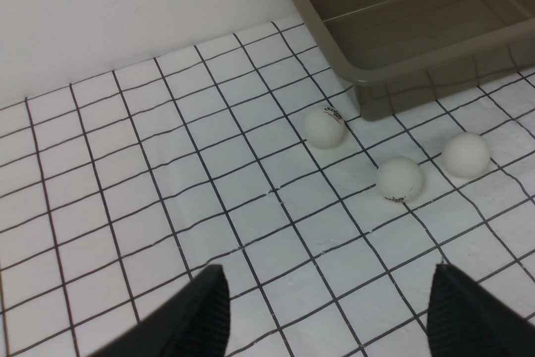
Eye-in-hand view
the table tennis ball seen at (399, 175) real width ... 4.0 cm
